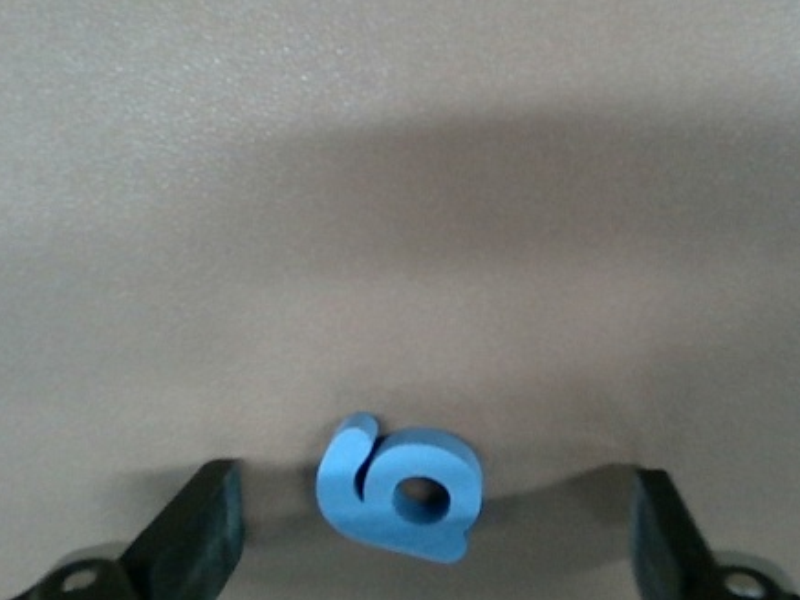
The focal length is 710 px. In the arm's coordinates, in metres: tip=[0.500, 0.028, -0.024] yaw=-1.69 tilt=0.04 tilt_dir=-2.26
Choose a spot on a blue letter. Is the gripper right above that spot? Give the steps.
Blue letter: pixel (401, 487)
Going straight down, the gripper lands at: (437, 506)
Error right in the image: about -0.007 m
Error up in the image: about 0.012 m
Image right, in the arm's axes = (cos(yaw), sin(yaw)) = (cos(-1.69), sin(-1.69)) = (-0.119, -0.993)
Image up, in the arm's axes = (-sin(yaw), cos(yaw)) = (0.993, -0.119)
Move = error right * image right + error up * image up = -0.007 * (-0.119, -0.993) + 0.012 * (0.993, -0.119) = (0.013, 0.006) m
Target = tip + move = (0.500, 0.028) + (0.013, 0.006) = (0.513, 0.034) m
Length of the move = sqrt(0.013^2 + 0.006^2) = 0.014 m
Lined up (within 0.02 m)? 0.014 < 0.02, so yes
